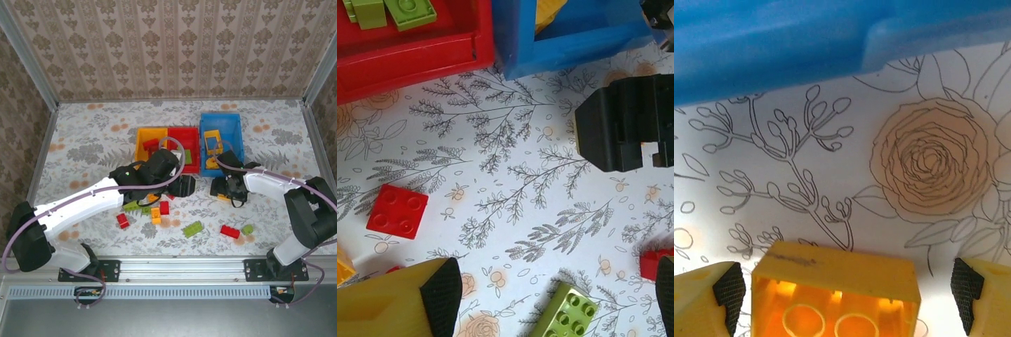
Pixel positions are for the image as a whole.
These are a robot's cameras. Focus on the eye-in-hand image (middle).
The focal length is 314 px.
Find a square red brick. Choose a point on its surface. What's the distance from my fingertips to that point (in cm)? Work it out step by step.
Where the fingertips would meet: at (558, 272), depth ~ 9.4 cm
Square red brick: at (397, 211), depth ~ 21.2 cm
Forward = object depth - fingertip depth = 21.2 - 9.4 = 11.8 cm
Right of the fingertips ~ -10.7 cm
Down from the fingertips ~ 0.2 cm
Distance = sqrt(forward**2 + right**2 + down**2) = sqrt(11.8**2 + (-10.7)**2 + 0.2**2) = 15.9 cm
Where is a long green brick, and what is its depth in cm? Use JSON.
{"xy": [566, 318], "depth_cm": 24.5}
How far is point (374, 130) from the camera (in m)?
0.231
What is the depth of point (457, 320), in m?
0.233
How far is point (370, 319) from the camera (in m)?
0.064
